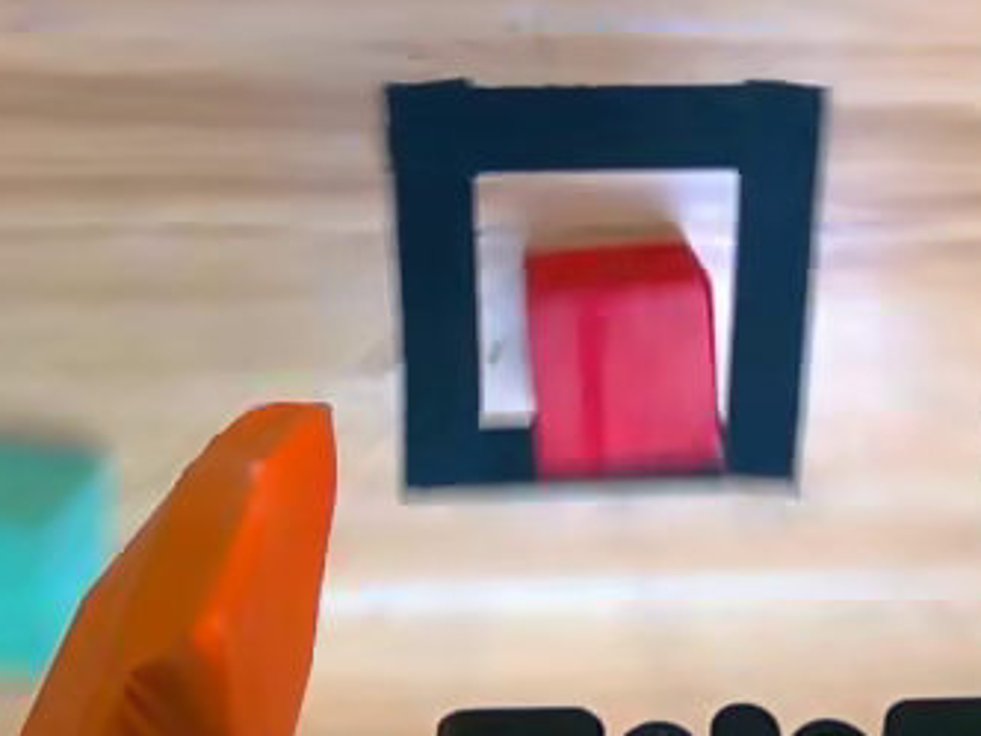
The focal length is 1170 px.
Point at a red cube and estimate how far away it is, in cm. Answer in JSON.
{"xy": [619, 326], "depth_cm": 26.7}
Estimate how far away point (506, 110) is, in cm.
27.0
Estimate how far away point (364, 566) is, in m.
0.31
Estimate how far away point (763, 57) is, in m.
0.27
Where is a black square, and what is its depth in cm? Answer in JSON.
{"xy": [462, 128], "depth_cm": 27.1}
